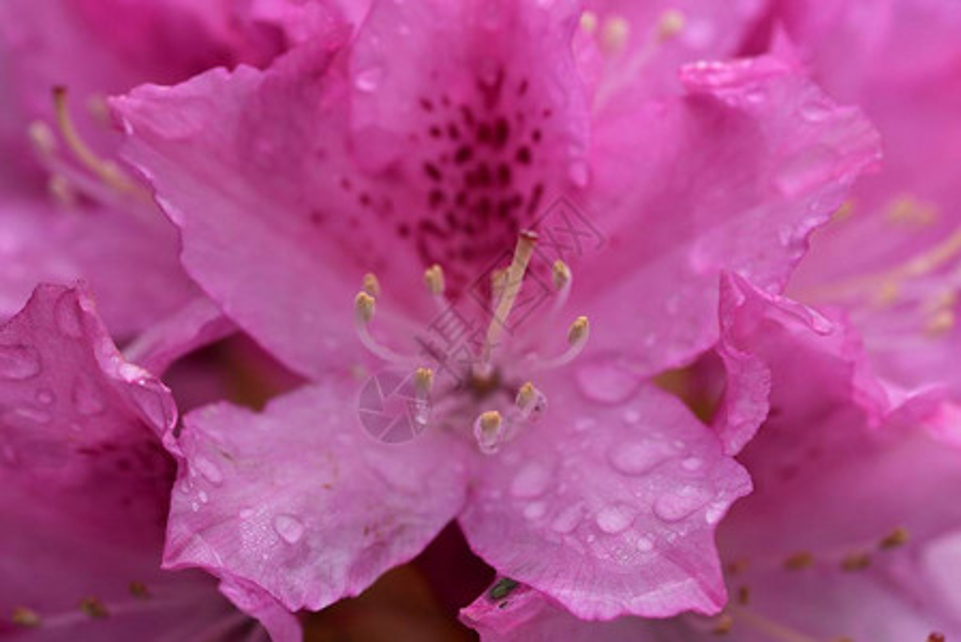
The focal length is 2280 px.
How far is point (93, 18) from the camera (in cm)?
21.6
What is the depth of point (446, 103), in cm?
19.0
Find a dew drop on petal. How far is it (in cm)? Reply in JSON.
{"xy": [606, 381], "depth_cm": 18.9}
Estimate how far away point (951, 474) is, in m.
0.199
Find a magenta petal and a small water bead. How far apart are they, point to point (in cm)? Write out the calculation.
Magenta petal: at (711, 200), depth ≈ 18.7 cm
Small water bead: at (638, 456), depth ≈ 18.1 cm
Gap across the image ≈ 2.2 cm
Depth gap = 18.7 − 18.1 = 0.6 cm
Total distance = √(gap across the image² + depth gap²) = √(2.2² + 0.6²) = 2.3 cm
